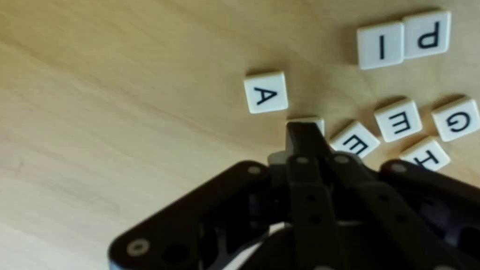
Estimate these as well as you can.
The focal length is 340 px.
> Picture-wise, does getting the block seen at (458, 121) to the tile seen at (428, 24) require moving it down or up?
Up.
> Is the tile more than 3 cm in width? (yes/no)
No.
